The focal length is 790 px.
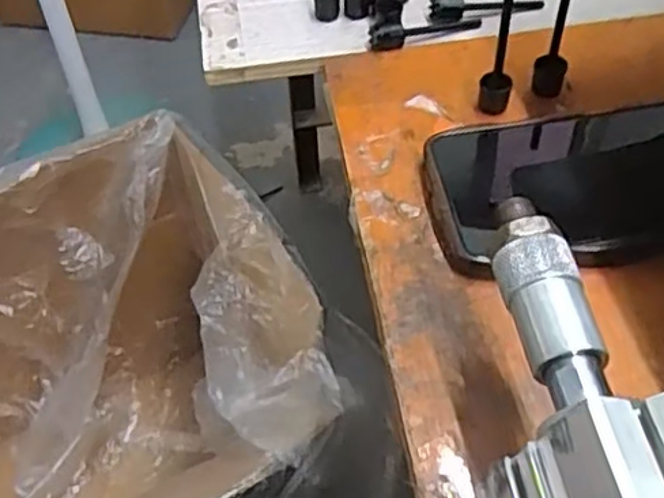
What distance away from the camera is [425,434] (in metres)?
0.288

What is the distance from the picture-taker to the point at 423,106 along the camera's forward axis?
1.298 feet

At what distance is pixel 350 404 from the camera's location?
1.971 feet

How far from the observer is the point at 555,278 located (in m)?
0.238

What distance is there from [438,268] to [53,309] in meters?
0.641

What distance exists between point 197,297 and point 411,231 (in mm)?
416

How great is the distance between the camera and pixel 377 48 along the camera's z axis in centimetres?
42.2

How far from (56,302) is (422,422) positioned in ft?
2.166

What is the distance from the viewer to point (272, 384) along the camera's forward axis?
64.1 centimetres

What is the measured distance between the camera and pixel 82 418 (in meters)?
0.903

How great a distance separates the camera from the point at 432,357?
12.08 inches

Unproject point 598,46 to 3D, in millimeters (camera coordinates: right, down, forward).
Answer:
(137, -105, 422)

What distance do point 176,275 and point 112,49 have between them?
2.858 feet

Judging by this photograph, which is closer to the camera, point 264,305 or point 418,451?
point 418,451

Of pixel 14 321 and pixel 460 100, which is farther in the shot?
pixel 14 321

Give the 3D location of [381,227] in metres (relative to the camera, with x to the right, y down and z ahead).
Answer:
(0.021, -0.009, 0.349)

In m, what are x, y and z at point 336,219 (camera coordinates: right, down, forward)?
(0.004, -0.049, 1.327)

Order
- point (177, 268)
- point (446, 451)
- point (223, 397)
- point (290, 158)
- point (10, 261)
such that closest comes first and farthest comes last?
point (446, 451) < point (223, 397) < point (10, 261) < point (177, 268) < point (290, 158)

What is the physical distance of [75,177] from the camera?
790 mm

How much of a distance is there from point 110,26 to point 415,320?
1.439 m

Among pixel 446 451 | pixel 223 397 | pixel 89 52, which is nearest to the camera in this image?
pixel 446 451

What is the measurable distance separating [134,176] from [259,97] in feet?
2.644

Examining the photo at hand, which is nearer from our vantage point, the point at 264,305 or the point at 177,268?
the point at 264,305
